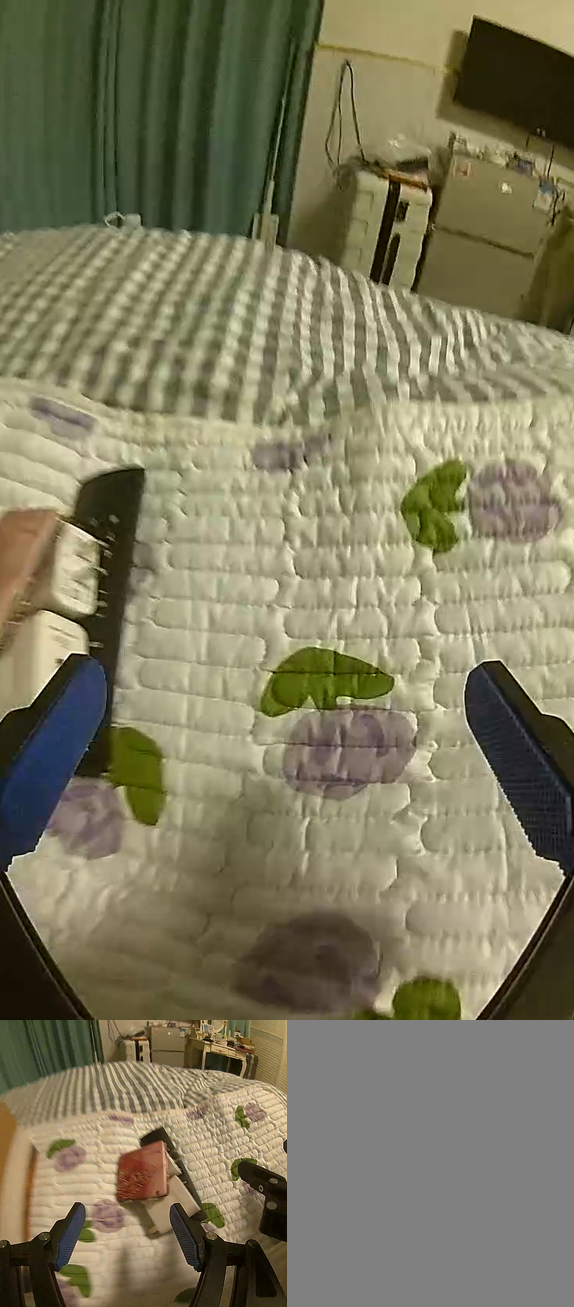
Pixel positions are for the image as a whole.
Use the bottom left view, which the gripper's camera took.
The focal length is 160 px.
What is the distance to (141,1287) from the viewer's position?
0.130 meters

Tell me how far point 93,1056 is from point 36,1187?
2.107 meters

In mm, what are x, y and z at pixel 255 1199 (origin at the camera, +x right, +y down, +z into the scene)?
(158, 48, 173)

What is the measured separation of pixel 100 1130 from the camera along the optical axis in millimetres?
230

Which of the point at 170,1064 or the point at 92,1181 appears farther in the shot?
the point at 170,1064

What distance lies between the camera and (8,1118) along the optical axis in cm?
12.5

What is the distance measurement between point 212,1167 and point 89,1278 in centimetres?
21.7

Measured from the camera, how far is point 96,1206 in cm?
18.2

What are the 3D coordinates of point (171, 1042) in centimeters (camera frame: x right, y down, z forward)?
(35.6, -132.5, 132.7)

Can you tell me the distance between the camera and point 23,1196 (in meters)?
0.144

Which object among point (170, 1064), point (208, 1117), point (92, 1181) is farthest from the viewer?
point (170, 1064)

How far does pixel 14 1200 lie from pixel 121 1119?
0.195 meters

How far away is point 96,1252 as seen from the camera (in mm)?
150

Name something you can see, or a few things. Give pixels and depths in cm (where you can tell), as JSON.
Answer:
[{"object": "long black bar", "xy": [179, 1166]}, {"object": "small fridge", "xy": [167, 1043], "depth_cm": 132.5}, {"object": "dressing table", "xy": [221, 1050], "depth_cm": 133.6}, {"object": "red-pink box", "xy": [144, 1170], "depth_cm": 18.6}, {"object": "white flat box", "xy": [173, 1199]}]

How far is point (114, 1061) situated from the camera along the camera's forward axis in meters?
1.702

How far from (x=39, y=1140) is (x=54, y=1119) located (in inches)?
2.00

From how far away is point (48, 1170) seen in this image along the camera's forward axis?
0.194m

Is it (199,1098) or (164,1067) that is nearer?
(199,1098)
